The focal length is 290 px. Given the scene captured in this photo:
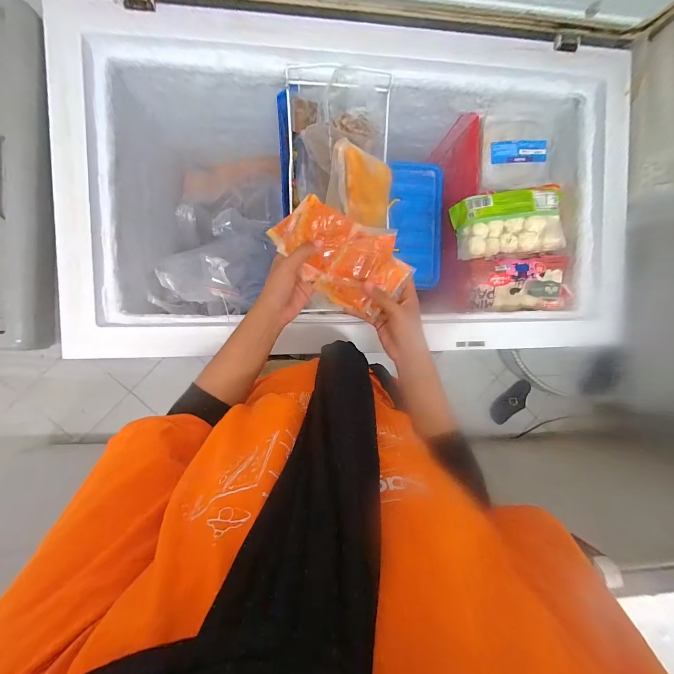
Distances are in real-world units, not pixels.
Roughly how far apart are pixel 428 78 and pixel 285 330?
582 millimetres

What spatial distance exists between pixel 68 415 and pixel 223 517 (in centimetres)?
149.5

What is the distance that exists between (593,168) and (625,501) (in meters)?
1.43

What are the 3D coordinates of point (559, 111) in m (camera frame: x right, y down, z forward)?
(0.494, -0.499, 0.650)

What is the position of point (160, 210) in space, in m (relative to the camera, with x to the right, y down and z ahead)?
(-0.427, -0.306, 0.711)

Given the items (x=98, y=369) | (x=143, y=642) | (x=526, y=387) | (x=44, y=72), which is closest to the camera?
(x=143, y=642)

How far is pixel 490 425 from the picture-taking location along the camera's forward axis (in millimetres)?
1498

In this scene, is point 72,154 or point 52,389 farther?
point 52,389

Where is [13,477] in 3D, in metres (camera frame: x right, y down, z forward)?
(-1.225, 0.531, 1.110)

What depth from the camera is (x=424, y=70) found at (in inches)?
22.52

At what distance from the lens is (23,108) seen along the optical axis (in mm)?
483

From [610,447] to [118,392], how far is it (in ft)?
7.06

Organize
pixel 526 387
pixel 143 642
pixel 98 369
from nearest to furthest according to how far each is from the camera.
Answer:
1. pixel 143 642
2. pixel 98 369
3. pixel 526 387

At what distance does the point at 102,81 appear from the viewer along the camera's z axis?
52.2 centimetres

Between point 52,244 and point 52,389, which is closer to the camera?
point 52,244

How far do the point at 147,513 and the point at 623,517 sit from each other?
1917mm

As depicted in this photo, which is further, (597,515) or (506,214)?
(597,515)

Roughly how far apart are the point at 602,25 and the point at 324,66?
0.51 metres

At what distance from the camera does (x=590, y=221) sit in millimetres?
626

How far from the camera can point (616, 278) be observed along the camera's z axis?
609 mm

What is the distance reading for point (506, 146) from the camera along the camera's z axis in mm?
689

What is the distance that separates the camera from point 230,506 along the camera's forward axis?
0.19 m

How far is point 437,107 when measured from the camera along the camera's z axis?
2.181 ft
